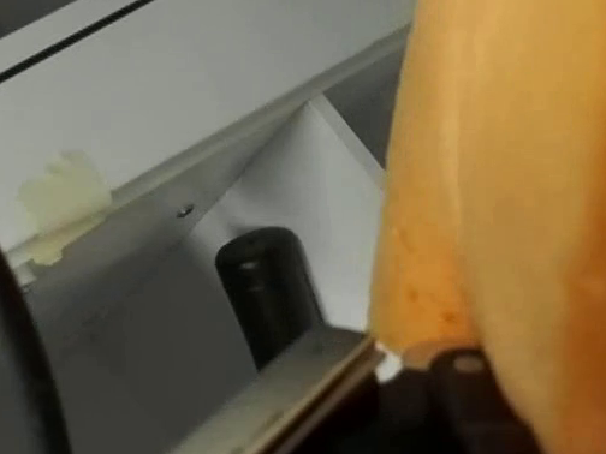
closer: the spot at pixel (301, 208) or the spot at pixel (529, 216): spot at pixel (529, 216)
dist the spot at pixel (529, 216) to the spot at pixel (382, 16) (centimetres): 26.7
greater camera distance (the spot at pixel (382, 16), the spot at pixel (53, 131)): spot at pixel (382, 16)
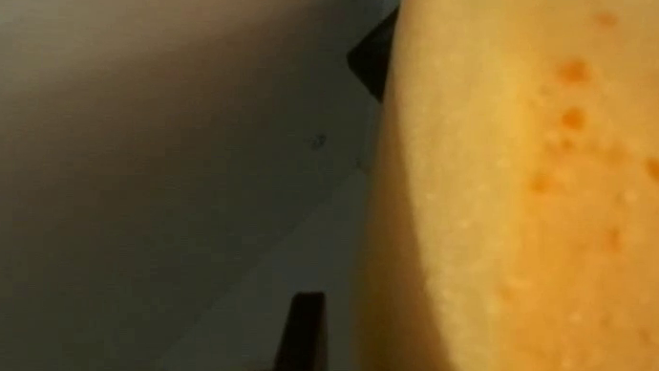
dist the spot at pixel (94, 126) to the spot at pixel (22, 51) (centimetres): 2.9
